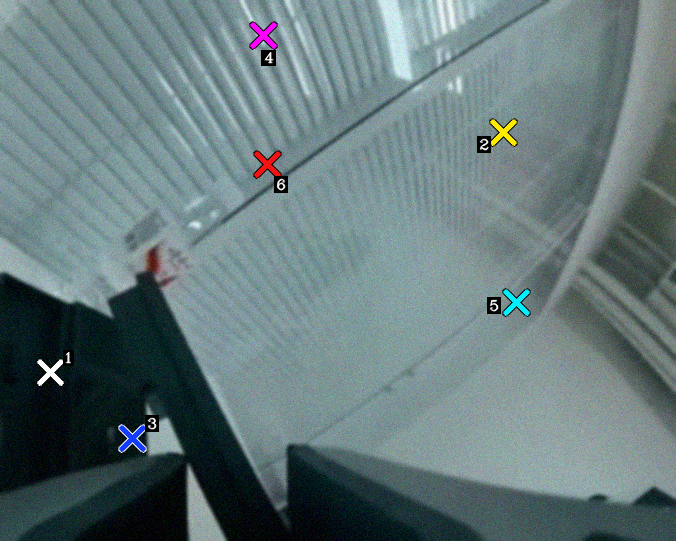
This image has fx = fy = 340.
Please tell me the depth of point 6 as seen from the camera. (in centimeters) About 46 centimeters
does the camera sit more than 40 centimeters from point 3 No
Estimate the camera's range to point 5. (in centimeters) About 177 centimeters
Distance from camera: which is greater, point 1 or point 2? Point 2
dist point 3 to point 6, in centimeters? About 39 centimeters
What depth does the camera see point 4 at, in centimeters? About 35 centimeters
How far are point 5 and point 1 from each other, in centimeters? About 196 centimeters
